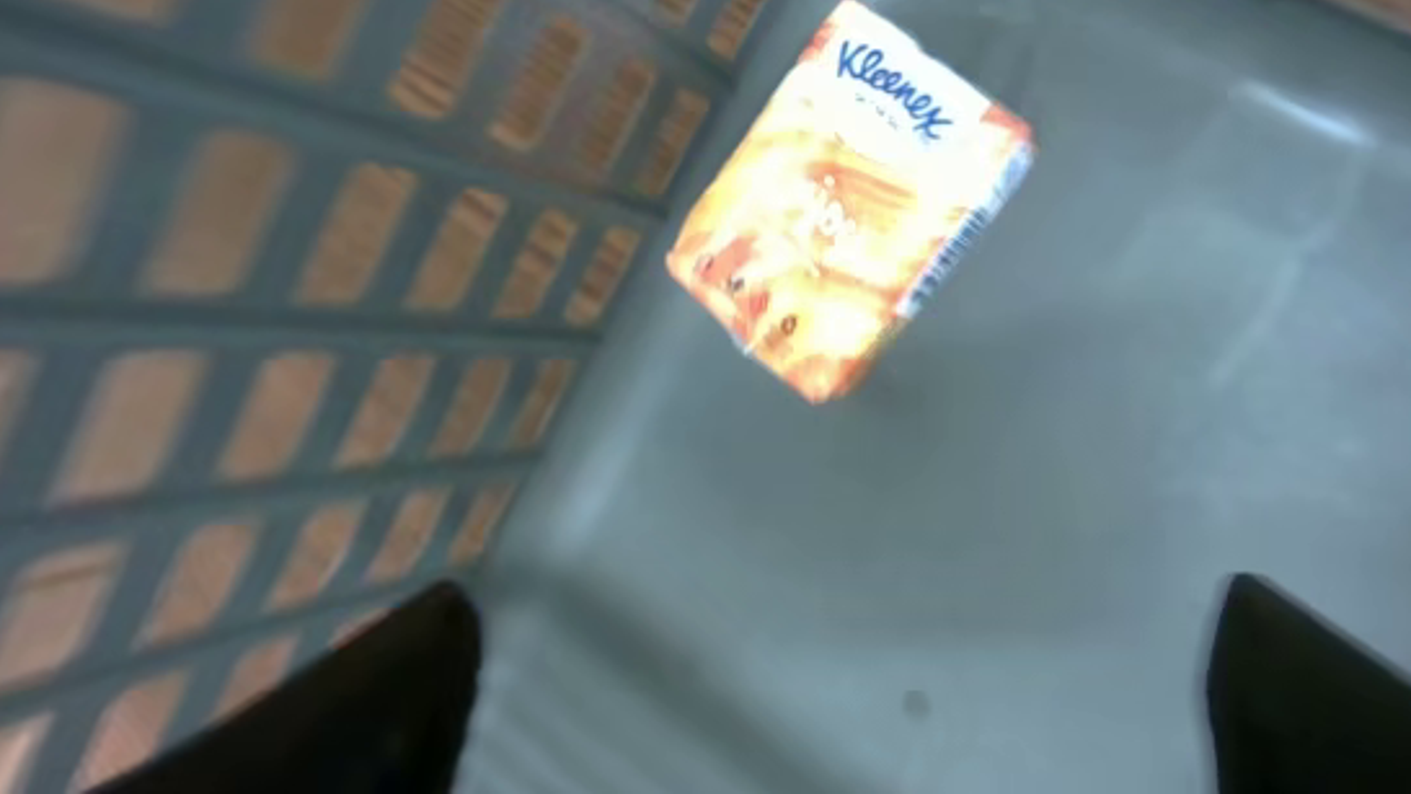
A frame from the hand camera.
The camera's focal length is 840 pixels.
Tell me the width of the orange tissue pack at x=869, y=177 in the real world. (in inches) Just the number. 2.1
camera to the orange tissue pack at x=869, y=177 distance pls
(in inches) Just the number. 7.1
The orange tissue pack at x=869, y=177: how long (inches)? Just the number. 3.0
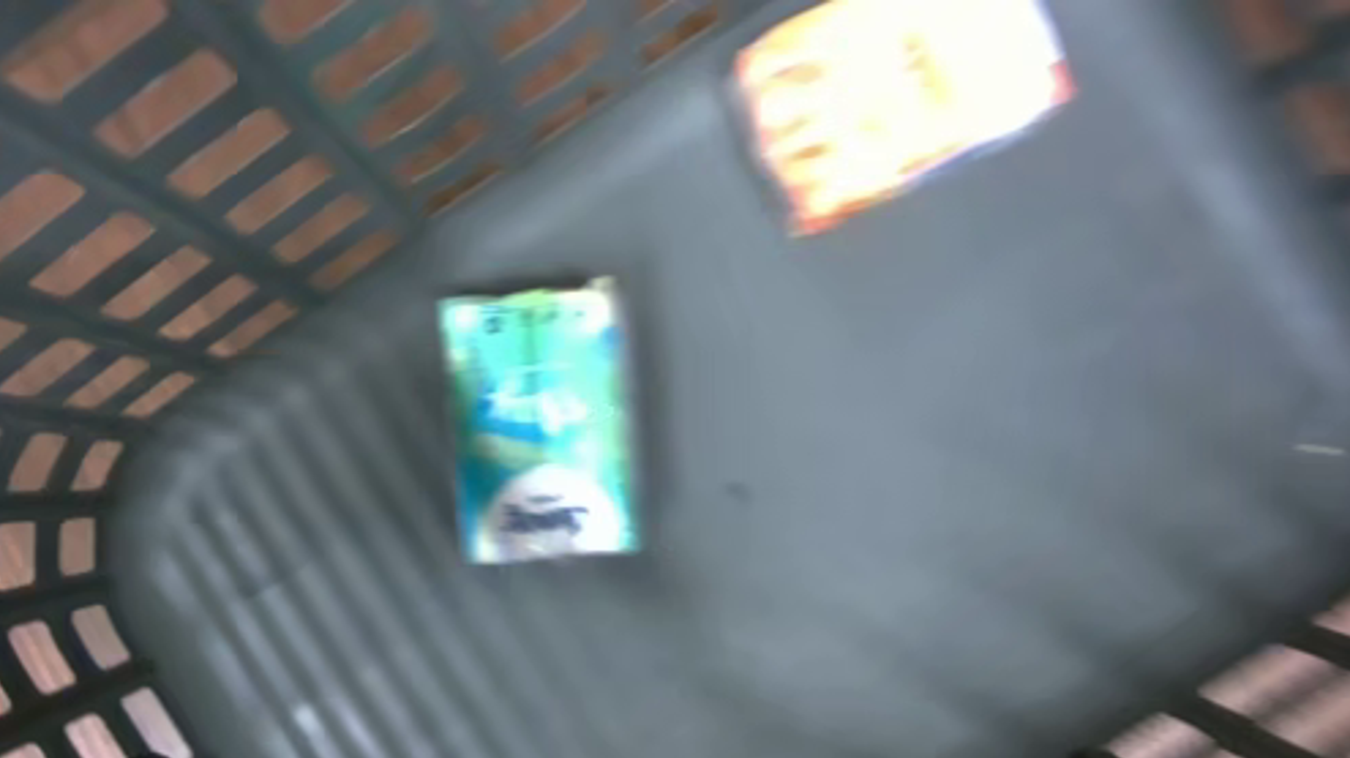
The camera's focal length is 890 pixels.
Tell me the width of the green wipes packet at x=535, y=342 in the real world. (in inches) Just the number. 1.9
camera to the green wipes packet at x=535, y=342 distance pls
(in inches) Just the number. 9.5
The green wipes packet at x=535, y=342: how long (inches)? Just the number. 2.9
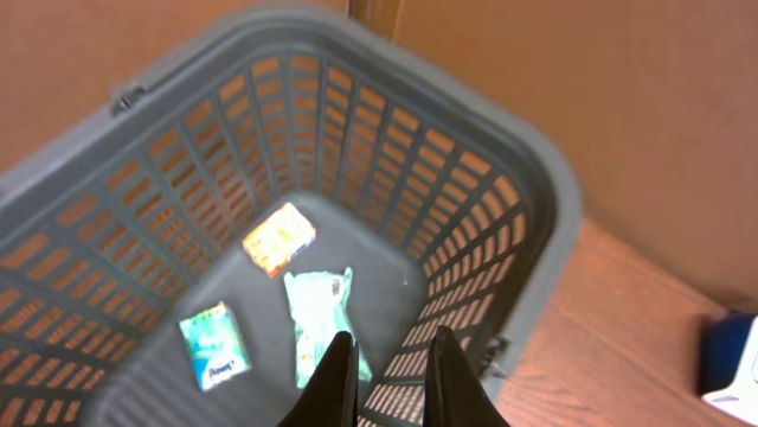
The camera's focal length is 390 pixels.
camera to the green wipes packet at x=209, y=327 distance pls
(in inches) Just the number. 15.7
